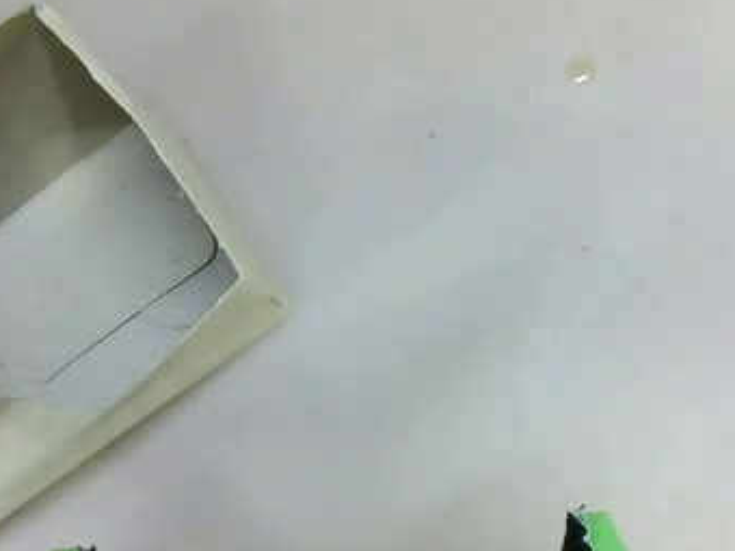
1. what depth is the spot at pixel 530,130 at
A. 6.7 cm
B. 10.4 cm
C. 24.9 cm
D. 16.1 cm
C. 24.9 cm
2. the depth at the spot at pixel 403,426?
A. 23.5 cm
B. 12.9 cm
A. 23.5 cm
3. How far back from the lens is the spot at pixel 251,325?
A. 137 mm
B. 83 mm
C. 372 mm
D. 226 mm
D. 226 mm
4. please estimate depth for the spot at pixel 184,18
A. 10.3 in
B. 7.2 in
A. 10.3 in
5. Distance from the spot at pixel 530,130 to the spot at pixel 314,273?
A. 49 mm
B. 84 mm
B. 84 mm
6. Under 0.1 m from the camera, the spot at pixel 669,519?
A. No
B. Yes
A. No
